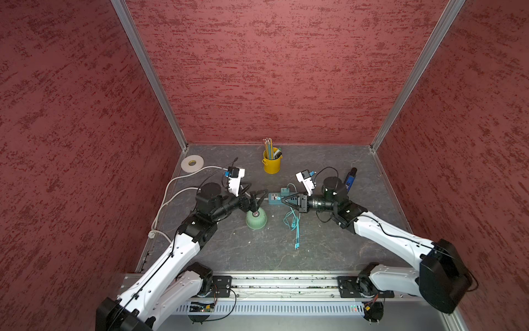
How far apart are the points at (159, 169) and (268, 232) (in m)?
0.635
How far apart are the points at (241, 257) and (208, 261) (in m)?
0.137
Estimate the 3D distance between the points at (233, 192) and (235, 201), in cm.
3.2
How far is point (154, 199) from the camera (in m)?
0.970
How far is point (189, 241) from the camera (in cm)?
51.4
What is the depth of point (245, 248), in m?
0.849
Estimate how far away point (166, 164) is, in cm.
107.4
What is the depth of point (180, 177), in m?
1.064
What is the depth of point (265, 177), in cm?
108.3
